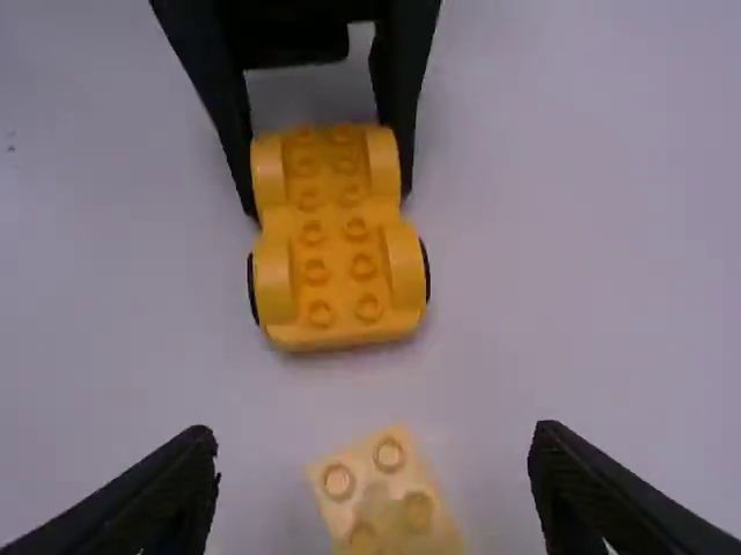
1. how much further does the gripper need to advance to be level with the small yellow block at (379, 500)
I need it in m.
~0.020 m.
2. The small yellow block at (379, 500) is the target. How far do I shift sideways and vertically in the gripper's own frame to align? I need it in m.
0.001 m to the right, then 0.040 m down.
